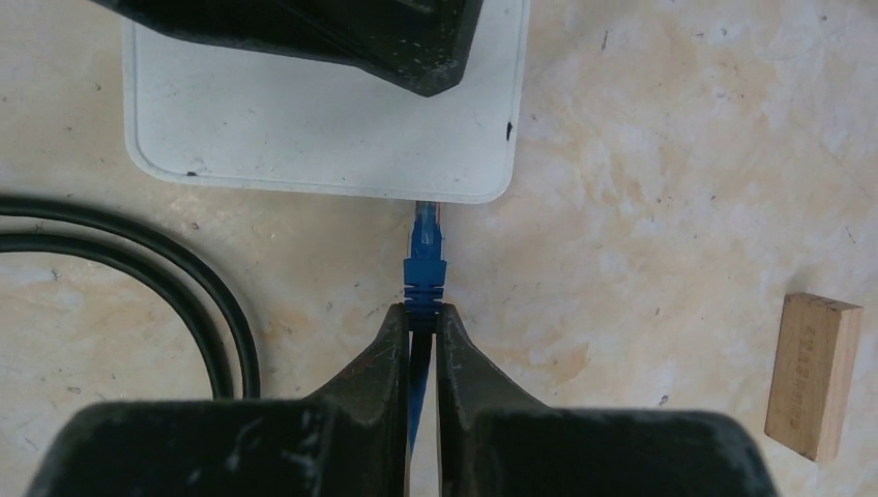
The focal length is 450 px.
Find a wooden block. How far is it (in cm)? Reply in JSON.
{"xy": [818, 341], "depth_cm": 20.3}
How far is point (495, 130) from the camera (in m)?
0.133
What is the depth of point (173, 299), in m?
0.132
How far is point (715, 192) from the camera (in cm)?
19.1
